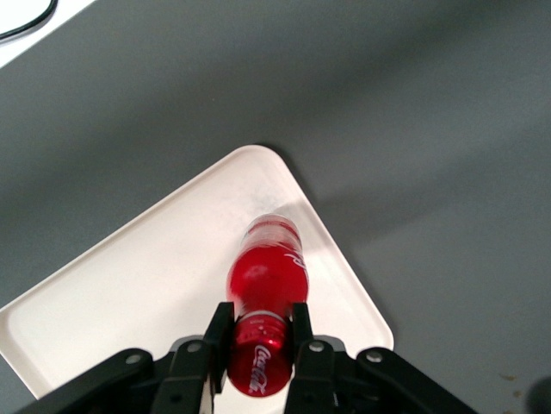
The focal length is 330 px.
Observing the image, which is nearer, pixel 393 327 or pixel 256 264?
pixel 256 264

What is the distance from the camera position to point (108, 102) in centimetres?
31.7

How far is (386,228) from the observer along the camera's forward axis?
0.33 metres

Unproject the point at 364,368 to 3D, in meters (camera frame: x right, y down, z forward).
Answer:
(0.026, 0.049, 0.100)

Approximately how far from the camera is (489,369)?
348 mm

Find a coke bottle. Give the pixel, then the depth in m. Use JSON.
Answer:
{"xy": [264, 297], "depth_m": 0.163}

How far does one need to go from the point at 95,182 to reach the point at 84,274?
9.9 cm

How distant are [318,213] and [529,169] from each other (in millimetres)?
206

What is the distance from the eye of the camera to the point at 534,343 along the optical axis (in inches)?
13.43

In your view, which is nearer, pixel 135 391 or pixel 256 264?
pixel 135 391

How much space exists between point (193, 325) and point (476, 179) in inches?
12.62

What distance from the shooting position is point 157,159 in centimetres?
32.4

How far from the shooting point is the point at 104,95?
1.036 feet

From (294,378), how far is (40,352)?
1.316ft

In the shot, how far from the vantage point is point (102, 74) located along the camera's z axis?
0.31m

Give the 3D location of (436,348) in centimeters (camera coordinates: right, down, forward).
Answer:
(16.6, 14.9, 34.6)

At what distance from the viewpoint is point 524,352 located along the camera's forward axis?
0.34 meters

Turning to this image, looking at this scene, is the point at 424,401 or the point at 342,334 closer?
the point at 424,401
